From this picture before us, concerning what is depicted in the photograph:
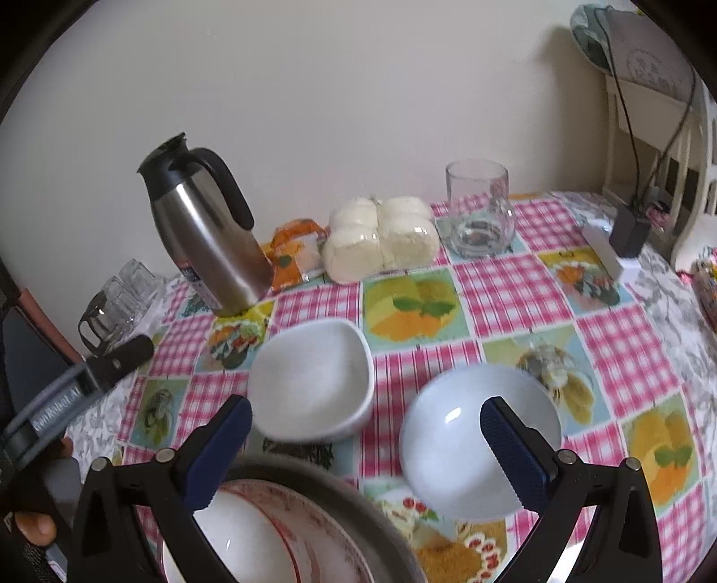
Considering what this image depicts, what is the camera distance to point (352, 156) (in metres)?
0.422

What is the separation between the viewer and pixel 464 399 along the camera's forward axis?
0.199 meters

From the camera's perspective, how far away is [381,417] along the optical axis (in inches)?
9.60

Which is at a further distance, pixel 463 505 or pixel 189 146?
pixel 189 146

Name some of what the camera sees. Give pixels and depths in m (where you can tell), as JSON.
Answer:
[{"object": "red-rimmed plate", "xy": [251, 534]}, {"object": "glass cup", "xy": [480, 211]}, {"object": "metal pan", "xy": [354, 507], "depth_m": 0.143}, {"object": "square bowl", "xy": [314, 381], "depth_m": 0.266}, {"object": "round bowl", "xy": [462, 431], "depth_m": 0.198}]

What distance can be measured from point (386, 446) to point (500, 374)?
115 mm

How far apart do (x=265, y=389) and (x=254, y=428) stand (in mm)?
68

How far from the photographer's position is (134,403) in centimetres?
32.7

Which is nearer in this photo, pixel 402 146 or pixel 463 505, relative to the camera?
pixel 463 505

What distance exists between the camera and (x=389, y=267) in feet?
1.162

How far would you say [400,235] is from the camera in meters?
0.317

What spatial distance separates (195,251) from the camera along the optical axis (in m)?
0.317

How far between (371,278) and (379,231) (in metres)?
0.067

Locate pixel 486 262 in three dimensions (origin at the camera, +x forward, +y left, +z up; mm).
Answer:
(341, -166, 72)

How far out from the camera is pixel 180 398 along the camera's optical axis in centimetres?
31.4

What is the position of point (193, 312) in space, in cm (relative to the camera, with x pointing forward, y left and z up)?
(44.2, 31.7, 0.7)

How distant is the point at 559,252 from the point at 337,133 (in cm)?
40.1

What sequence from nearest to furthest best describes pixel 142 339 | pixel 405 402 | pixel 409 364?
pixel 142 339 → pixel 405 402 → pixel 409 364
